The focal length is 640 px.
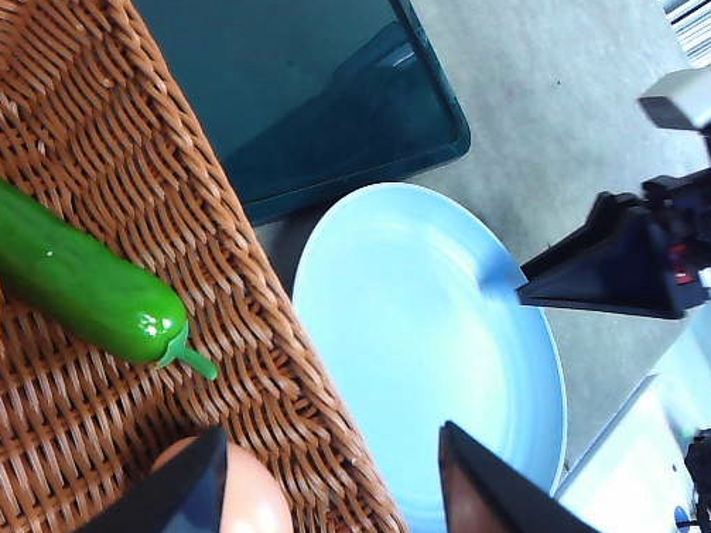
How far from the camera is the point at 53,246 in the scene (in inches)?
8.71

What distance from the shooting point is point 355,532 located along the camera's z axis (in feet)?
0.80

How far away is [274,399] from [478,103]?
346 millimetres

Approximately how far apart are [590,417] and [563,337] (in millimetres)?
59

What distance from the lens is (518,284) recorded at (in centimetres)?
42.0

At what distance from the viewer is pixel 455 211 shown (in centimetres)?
40.6

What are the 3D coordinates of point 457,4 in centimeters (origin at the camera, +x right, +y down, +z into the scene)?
(8.5, -21.8, 54.6)

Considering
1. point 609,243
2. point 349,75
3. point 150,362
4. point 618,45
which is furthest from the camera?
point 618,45

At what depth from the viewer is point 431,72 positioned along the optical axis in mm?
480

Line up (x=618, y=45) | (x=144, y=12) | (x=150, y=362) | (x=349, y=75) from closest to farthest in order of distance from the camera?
(x=150, y=362)
(x=144, y=12)
(x=349, y=75)
(x=618, y=45)

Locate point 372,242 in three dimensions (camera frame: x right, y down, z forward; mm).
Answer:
(10, -14, 378)

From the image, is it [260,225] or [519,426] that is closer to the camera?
[260,225]

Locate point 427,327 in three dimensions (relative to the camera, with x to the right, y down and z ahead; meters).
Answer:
(0.043, 0.036, 0.384)

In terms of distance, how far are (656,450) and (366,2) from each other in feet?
1.30

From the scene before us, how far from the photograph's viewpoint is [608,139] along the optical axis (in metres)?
0.65

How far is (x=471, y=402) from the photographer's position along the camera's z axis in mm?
385

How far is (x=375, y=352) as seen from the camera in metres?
0.35

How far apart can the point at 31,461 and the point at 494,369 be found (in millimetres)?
275

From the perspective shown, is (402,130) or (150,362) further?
(402,130)

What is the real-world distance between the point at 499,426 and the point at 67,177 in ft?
0.92

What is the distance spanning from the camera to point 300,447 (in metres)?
0.25

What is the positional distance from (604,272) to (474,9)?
0.954 ft

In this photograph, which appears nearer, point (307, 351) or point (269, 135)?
point (307, 351)
